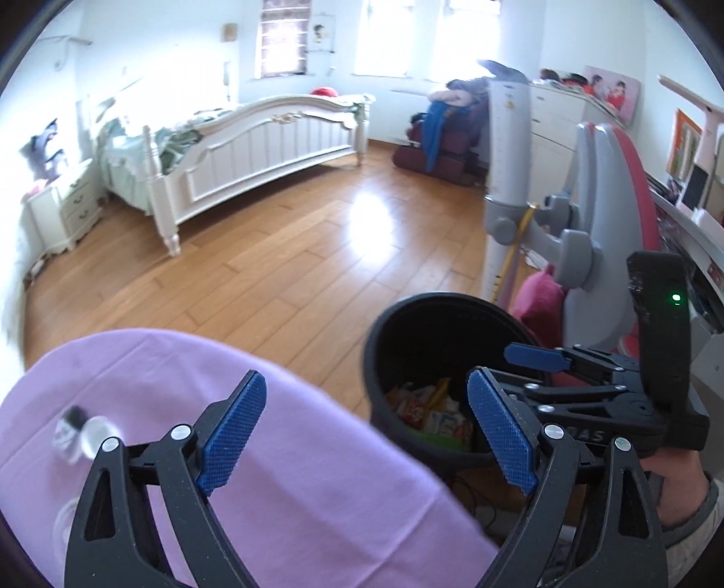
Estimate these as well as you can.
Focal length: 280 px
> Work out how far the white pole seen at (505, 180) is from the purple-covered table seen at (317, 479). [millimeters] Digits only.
513
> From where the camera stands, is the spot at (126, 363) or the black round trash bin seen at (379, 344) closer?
spot at (126, 363)
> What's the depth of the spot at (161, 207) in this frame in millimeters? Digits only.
1017
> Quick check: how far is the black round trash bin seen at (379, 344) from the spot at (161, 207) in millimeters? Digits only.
1274
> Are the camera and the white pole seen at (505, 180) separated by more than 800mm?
nope
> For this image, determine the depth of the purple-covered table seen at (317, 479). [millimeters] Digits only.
141
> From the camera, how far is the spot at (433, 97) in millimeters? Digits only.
1872
